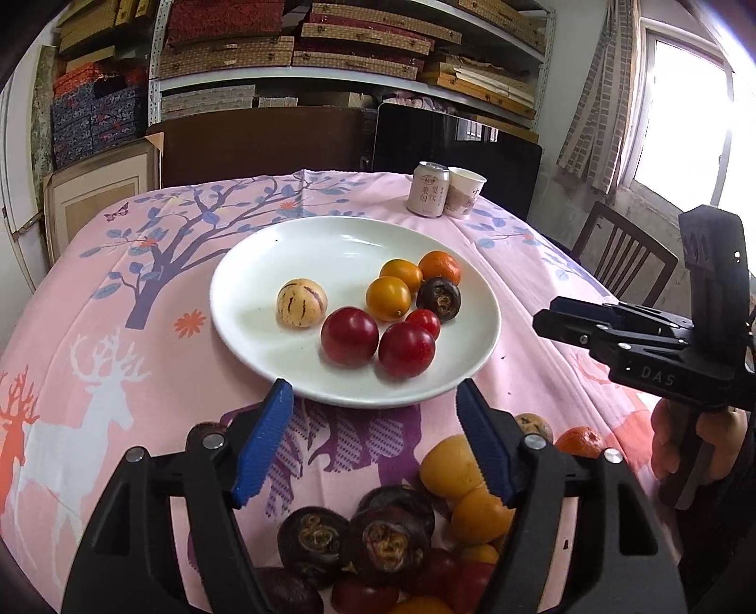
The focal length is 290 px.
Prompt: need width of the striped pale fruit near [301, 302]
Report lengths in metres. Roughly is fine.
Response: around 0.04 m

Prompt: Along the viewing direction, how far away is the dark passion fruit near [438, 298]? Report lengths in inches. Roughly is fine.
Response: around 10 in

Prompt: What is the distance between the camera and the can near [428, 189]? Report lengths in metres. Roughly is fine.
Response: around 0.45 m

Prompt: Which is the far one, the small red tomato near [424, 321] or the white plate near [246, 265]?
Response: the white plate

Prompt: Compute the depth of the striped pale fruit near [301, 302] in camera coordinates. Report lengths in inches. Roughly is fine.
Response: around 8 in

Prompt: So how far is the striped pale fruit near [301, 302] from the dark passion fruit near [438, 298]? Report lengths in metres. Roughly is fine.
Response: around 0.12 m

